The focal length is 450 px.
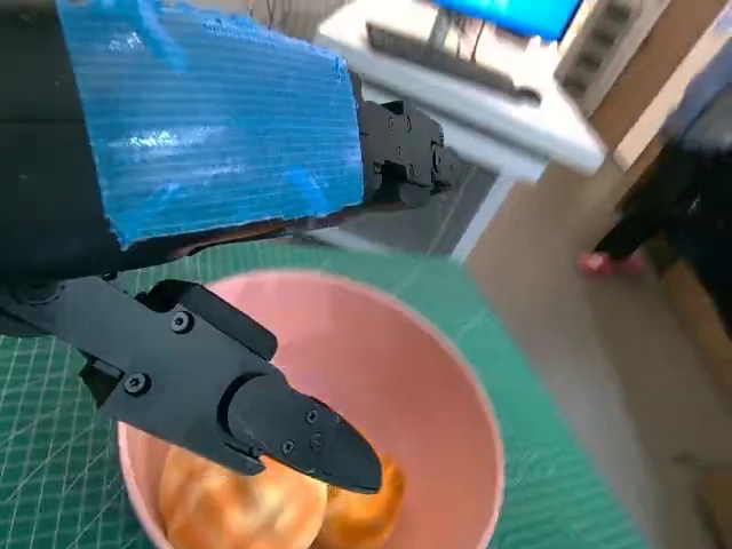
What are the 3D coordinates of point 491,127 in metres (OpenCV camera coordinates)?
(0.292, -0.345, 1.030)

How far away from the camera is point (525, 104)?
1.114 metres

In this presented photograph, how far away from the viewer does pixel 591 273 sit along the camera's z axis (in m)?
2.271

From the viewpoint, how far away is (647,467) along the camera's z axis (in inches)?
55.60

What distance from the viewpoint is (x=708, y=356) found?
6.554 feet

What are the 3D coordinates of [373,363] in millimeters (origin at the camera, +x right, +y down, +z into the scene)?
(6, 61, 321)

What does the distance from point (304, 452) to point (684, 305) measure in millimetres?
2634

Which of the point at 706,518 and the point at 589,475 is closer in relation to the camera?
the point at 589,475

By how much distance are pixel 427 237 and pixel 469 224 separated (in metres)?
0.221

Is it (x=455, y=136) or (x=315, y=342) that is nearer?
(x=315, y=342)

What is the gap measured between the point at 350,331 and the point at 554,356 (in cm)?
154.9

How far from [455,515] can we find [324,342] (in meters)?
0.142

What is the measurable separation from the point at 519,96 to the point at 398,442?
1.073 meters

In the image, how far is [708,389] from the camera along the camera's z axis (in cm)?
184.4

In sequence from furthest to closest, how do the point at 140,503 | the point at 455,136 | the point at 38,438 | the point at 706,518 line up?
the point at 706,518 → the point at 455,136 → the point at 38,438 → the point at 140,503

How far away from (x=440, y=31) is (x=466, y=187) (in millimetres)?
480

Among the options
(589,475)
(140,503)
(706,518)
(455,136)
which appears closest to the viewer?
(140,503)

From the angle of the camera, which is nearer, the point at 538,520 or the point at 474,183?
the point at 538,520

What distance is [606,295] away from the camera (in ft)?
7.075

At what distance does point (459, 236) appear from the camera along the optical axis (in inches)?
60.17

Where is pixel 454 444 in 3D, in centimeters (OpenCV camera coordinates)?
(5.4, 10.1, 27.0)

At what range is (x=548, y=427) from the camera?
40.2 centimetres

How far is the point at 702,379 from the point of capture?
1.889 metres
